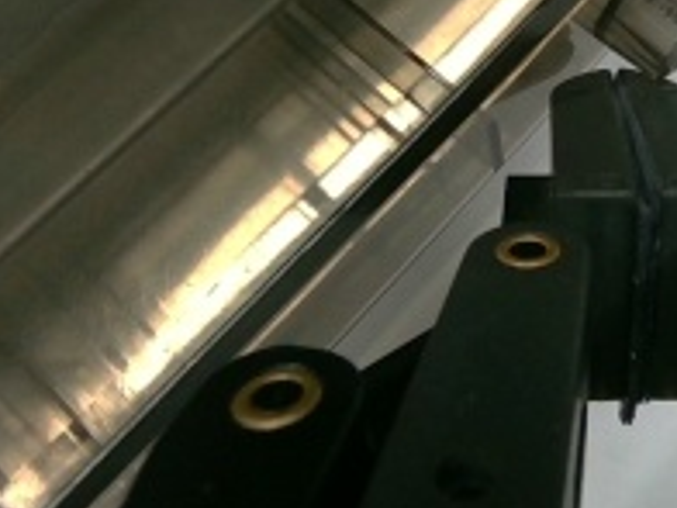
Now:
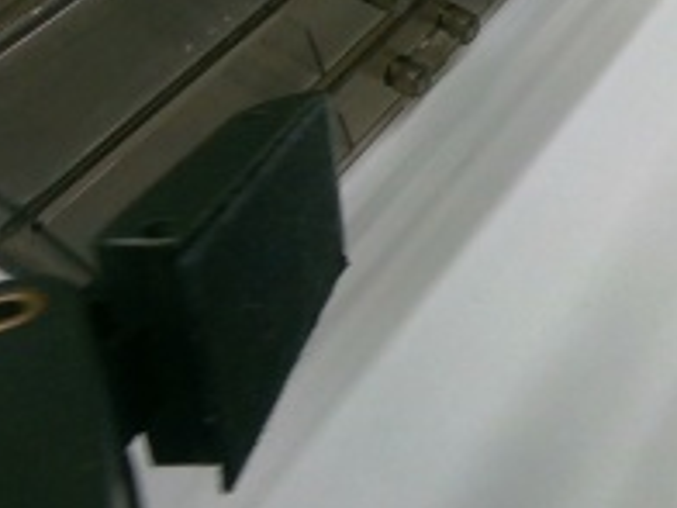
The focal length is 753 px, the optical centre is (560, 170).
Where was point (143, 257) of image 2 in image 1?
on the gripper
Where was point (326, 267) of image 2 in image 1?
on the gripper
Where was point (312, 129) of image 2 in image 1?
on the gripper
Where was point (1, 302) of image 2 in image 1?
on the gripper
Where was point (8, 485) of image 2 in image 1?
on the gripper
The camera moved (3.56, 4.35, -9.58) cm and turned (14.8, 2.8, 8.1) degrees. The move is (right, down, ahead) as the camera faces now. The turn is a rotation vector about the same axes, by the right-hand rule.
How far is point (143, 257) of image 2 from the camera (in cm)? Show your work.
Match in image 1: it moves with the camera, so can't triangulate
Depth: about 6.6 cm
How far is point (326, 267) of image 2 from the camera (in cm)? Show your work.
Match in image 1: it moves with the camera, so can't triangulate
Depth: about 9.9 cm
